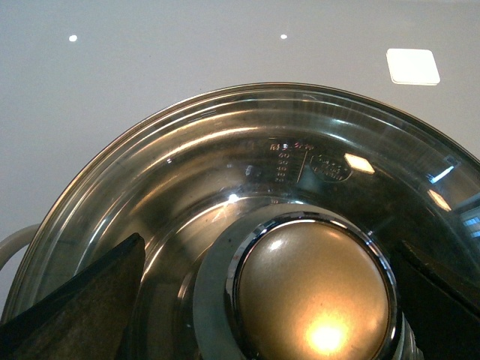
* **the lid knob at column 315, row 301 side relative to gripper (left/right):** Right.
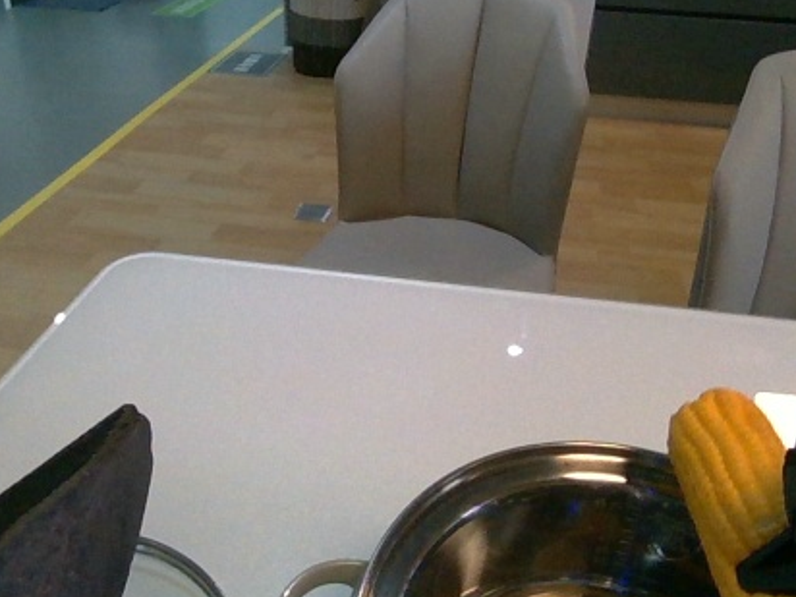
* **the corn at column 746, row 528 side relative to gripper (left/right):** Right.
